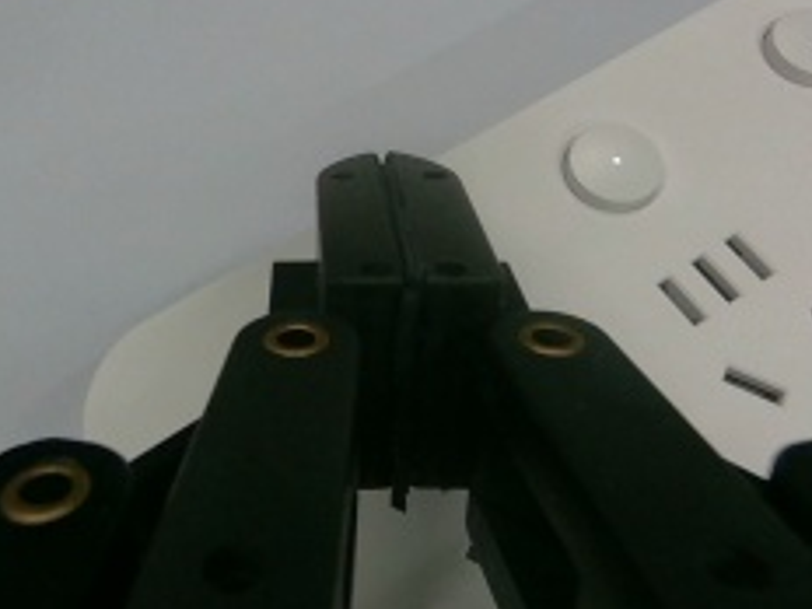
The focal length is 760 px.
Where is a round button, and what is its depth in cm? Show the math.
Pixel: (614, 162)
Edges: (565, 169), (663, 169)
Span in pixels = 663 - 565 = 98 px
Actual span ≈ 1.5 cm
Distance = focal length · actual span / span in pixels = 760 · 1.5 / 98 = 11.6 cm
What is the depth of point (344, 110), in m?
0.164
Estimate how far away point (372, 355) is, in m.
0.082
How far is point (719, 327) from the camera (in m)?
0.103
